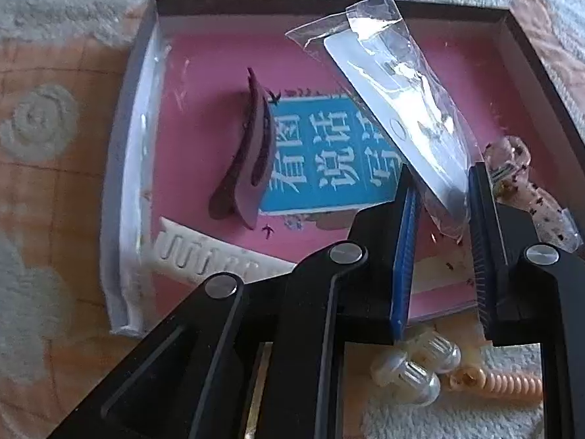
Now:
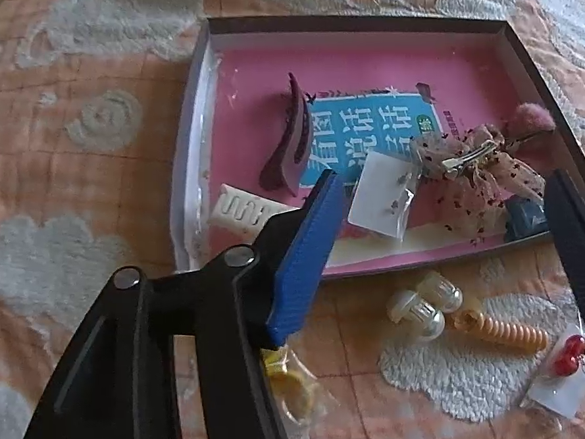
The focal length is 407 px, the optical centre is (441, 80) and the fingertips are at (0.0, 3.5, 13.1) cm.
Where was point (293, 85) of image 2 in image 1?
[251, 83]
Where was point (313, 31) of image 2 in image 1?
[280, 15]
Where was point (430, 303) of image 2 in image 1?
[423, 367]
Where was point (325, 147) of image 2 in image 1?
[291, 162]
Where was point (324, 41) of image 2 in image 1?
[293, 26]
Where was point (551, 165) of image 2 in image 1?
[558, 182]
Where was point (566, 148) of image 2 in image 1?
[576, 162]
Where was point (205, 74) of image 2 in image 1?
[150, 64]
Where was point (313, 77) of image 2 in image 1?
[278, 71]
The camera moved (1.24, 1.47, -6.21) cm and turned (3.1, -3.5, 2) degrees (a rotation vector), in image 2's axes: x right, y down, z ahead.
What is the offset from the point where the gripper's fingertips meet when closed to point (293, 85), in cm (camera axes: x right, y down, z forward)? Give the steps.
Match in image 1: (251, 83)
Lens distortion: large, but it has little effect on this depth
Without the rotation = (251, 83) rotated by (-3.1, 3.5, -2) degrees = (281, 111)
Parallax in y = 111 - 85 = 26 px
Pixels from centre = 111 - 80 = 31 px
Depth = (focal length * move down - pixels from centre * move ahead) / parallax = (407 * 1.47 - 31 * (-6.21)) / 26 = (598.29 - (-192.51)) / 26 = 790.8 / 26 = 30.4 cm
Right of the camera: about -11.6 cm
Down from the camera: about 0.4 cm
From the fingertips = (right, down, depth) - fingertips = (-11.6, 0.4, 30.4) - (0.0, 3.5, 13.1) = (-11.6, -3.1, 17.3) cm
Between the fingers? no
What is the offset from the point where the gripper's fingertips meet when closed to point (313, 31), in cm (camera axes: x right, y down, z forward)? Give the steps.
Match in image 1: (280, 15)
Lens distortion: too large to triangulate
Depth by eye: about 35.8 cm
Right of the camera: about -11.7 cm
Down from the camera: about -4.4 cm
From the fingertips = (right, down, depth) - fingertips = (-11.7, -4.4, 35.8) - (0.0, 3.5, 13.1) = (-11.7, -7.9, 22.7) cm
Between the fingers? no
